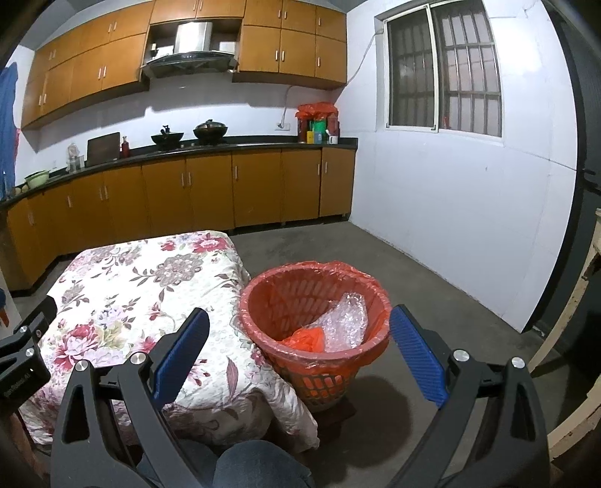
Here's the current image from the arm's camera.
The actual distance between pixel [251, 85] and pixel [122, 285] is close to 2.30 m.
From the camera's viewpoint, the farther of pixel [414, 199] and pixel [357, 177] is pixel [357, 177].
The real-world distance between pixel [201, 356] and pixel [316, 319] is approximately 0.32 m.
